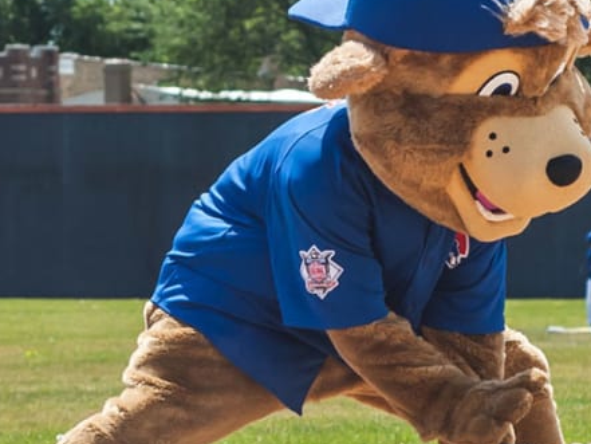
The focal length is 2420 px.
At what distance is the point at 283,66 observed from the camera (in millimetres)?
54275

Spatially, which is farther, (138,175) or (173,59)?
(173,59)

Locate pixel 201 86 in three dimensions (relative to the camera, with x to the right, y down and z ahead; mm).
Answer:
(-2220, -3187, 57021)

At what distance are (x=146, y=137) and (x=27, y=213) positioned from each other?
2.01 meters

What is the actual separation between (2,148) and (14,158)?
0.23 metres

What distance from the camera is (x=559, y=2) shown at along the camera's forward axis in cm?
491

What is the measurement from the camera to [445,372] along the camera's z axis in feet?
16.5

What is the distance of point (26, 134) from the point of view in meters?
34.0

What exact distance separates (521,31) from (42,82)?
154 feet

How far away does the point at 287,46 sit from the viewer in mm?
53631

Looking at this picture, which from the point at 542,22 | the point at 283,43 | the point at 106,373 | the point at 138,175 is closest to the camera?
the point at 542,22

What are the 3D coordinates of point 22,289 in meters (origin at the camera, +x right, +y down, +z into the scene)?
(-3.88, 0.95, 34.15)

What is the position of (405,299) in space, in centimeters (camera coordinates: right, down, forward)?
(23, 17, 527)

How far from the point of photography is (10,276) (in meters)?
34.1

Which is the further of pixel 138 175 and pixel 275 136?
pixel 138 175

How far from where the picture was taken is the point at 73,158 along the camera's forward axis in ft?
112

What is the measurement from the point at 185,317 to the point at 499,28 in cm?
98

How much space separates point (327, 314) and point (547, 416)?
92 cm

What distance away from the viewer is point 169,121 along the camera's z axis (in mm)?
33906

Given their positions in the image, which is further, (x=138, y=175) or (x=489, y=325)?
(x=138, y=175)

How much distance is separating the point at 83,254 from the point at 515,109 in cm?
2927

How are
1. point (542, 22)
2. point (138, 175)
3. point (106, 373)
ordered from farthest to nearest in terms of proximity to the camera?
1. point (138, 175)
2. point (106, 373)
3. point (542, 22)

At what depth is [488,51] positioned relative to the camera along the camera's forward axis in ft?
16.3
